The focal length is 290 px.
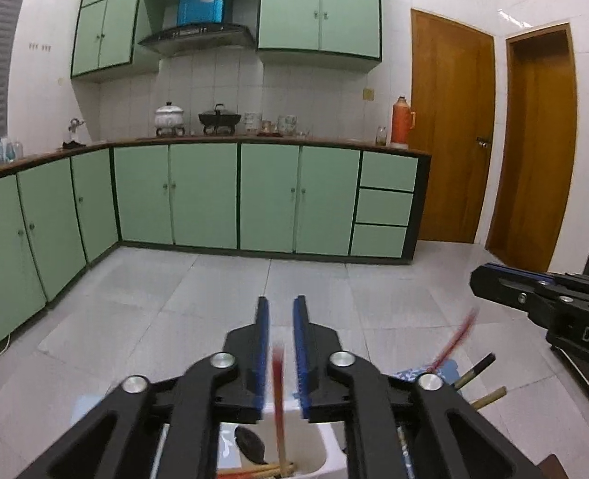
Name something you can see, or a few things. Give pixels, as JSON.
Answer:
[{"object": "white holder", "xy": [317, 470]}, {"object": "red chopstick", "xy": [279, 384]}]

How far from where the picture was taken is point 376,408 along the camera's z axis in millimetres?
56

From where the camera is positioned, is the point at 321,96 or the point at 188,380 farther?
the point at 321,96

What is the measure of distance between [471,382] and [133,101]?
297.4 centimetres

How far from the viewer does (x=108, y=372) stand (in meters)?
0.857

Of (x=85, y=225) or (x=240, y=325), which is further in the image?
(x=85, y=225)

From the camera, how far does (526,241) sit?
6.138 feet

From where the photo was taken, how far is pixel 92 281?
1.409m

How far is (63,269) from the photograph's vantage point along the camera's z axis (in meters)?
1.209

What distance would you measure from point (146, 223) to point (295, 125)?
122.4 cm

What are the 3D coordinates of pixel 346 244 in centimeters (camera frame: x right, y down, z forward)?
(34.4, 3.4, 185.5)

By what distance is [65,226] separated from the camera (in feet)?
4.009

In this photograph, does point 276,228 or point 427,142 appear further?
point 427,142

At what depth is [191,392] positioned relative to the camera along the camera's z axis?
0.060 meters

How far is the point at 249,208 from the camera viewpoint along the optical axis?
178.0cm

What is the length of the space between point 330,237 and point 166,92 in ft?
5.762

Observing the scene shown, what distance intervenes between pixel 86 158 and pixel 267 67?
146.0cm

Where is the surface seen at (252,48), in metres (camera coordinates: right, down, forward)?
(-0.309, -1.466, 1.829)
